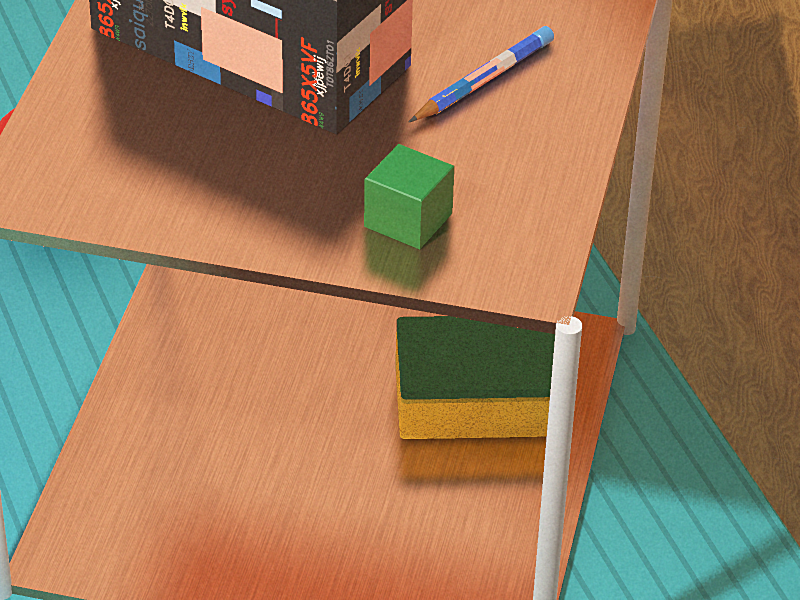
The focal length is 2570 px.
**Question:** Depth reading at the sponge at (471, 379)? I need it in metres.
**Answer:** 1.32

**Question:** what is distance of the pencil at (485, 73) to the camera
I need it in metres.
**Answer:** 1.17

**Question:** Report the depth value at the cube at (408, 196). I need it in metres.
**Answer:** 1.08

